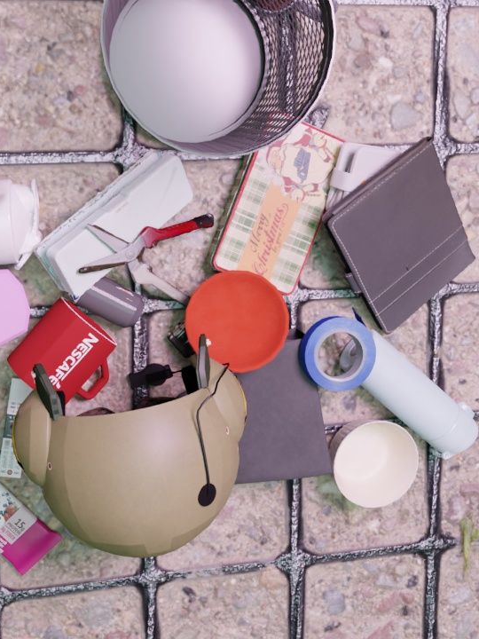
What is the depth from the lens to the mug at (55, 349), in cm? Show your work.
Edges: (32, 327), (103, 387)
Physical span across the view ≈ 11.0 cm
Span in pixels = √((103 - 32)² + (387 - 327)²) = 93 px
Focal length ≈ 810 px
Depth = focal length · physical span / span in pixels = 810 · 11.0 / 93 = 95.8 cm
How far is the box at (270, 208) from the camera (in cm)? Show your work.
Edges: (309, 124), (253, 273)
Physical span across the view ≈ 19.5 cm
Span in pixels = √((309 - 253)² + (273 - 124)²) = 159 px
Depth = focal length · physical span / span in pixels = 810 · 19.5 / 159 = 99.3 cm
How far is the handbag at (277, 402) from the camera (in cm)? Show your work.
Edges: (288, 339), (288, 479)
Physical span across the view ≈ 17.6 cm
Span in pixels = 479 - 339 = 140 px
Depth = focal length · physical span / span in pixels = 810 · 17.6 / 140 = 101.8 cm
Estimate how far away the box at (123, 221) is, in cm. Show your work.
Edges: (50, 276), (183, 164)
Physical span across the view ≈ 19.9 cm
Span in pixels = √((183 - 50)² + (276 - 164)²) = 174 px
Depth = focal length · physical span / span in pixels = 810 · 19.9 / 174 = 92.6 cm
